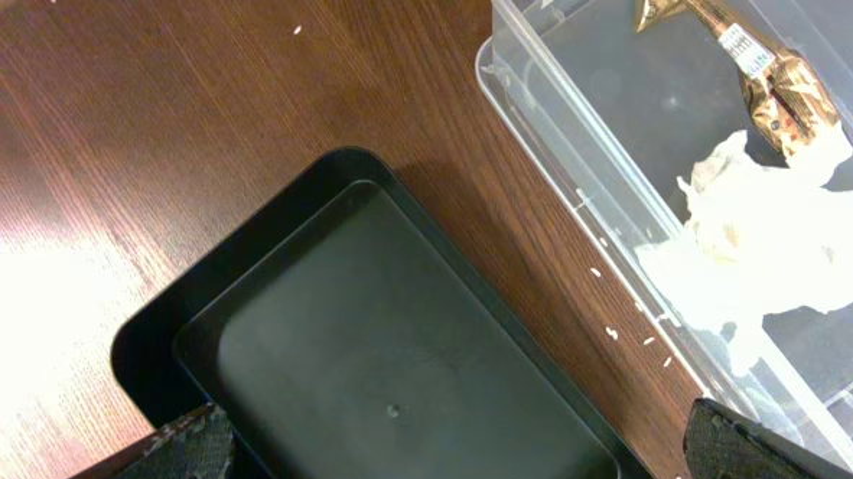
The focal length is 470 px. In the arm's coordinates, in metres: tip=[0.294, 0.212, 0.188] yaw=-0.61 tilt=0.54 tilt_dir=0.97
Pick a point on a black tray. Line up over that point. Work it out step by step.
Black tray: at (390, 390)
Where the gripper would land: (463, 341)
Gap right in the image ≈ -0.046 m
Gap up in the image ≈ -0.031 m
Image right, in the arm's axes = (cos(yaw), sin(yaw)) = (cos(-0.61), sin(-0.61)) = (0.820, -0.573)
Image up, in the arm's axes = (-sin(yaw), cos(yaw)) = (0.573, 0.820)
Move = gap right × image right + gap up × image up = -0.046 × (0.820, -0.573) + (-0.031) × (0.573, 0.820) = (-0.055, 0.001) m
New position = tip + move = (0.294, 0.212) + (-0.055, 0.001) = (0.239, 0.213) m
Distance to move = √((-0.055)² + 0.001²) = 0.055 m
Lined up to begin with (within 0.02 m)? 0.055 ≥ 0.02, so no
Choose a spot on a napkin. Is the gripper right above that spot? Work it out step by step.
Napkin: at (787, 253)
Where the gripper would land: (463, 341)
Gap right in the image ≈ 0.185 m
Gap up in the image ≈ 0.053 m
Image right, in the arm's axes = (cos(yaw), sin(yaw)) = (cos(-0.61), sin(-0.61)) = (0.820, -0.573)
Image up, in the arm's axes = (-sin(yaw), cos(yaw)) = (0.573, 0.820)
Move = gap right × image right + gap up × image up = 0.185 × (0.820, -0.573) + 0.053 × (0.573, 0.820) = (0.182, -0.063) m
New position = tip + move = (0.294, 0.212) + (0.182, -0.063) = (0.476, 0.149) m
Distance to move = √(0.182² + (-0.063)²) = 0.193 m
Lined up (within 0.02 m)? 0.193 ≥ 0.02, so no
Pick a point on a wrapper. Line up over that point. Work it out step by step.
Wrapper: at (751, 72)
Where the gripper would land: (463, 341)
Gap right in the image ≈ 0.163 m
Gap up in the image ≈ 0.156 m
Image right, in the arm's axes = (cos(yaw), sin(yaw)) = (cos(-0.61), sin(-0.61)) = (0.820, -0.573)
Image up, in the arm's axes = (-sin(yaw), cos(yaw)) = (0.573, 0.820)
Move = gap right × image right + gap up × image up = 0.163 × (0.820, -0.573) + 0.156 × (0.573, 0.820) = (0.223, 0.035) m
New position = tip + move = (0.294, 0.212) + (0.223, 0.035) = (0.517, 0.247) m
Distance to move = √(0.223² + 0.035²) = 0.226 m
Lined up to begin with (within 0.02 m)? 0.226 ≥ 0.02, so no
